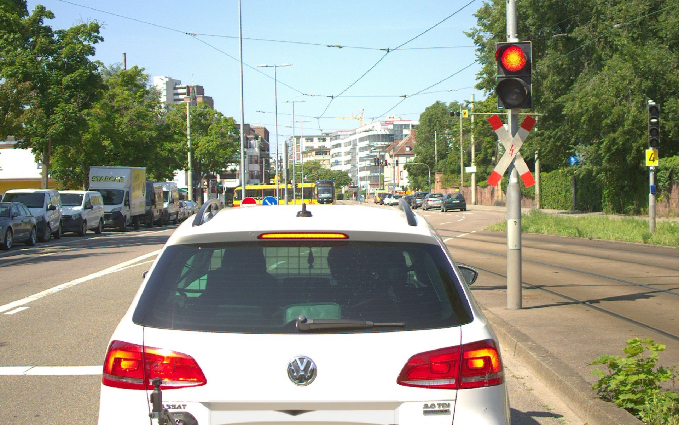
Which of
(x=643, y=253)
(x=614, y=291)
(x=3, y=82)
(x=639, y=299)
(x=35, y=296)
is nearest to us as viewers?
(x=639, y=299)

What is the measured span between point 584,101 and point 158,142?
1133 inches

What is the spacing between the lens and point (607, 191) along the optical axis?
62859 mm

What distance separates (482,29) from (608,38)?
30.6 feet

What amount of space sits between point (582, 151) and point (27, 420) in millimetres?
54729

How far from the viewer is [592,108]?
5282 centimetres

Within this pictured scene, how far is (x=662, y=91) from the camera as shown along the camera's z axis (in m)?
51.5

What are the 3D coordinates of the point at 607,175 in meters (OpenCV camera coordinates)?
(12.72, -1.54, 57.09)

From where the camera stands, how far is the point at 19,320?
14.6 meters

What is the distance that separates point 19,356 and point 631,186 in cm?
4868

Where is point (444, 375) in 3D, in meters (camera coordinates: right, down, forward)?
(0.39, 0.61, 4.48)

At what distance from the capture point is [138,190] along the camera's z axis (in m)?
58.7

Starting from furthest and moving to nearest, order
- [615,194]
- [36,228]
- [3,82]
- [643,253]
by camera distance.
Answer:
[615,194], [3,82], [36,228], [643,253]

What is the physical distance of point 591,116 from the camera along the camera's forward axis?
174 ft

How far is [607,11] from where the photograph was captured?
5524 centimetres

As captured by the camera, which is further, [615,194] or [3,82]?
[615,194]

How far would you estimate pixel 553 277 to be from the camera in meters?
18.9

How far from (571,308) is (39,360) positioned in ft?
20.4

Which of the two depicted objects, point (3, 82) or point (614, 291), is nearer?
point (614, 291)

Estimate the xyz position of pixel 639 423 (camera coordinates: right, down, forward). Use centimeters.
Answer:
(180, 127, 723)

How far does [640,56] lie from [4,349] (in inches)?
1701

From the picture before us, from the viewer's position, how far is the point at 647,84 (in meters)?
51.2

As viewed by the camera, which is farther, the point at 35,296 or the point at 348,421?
the point at 35,296
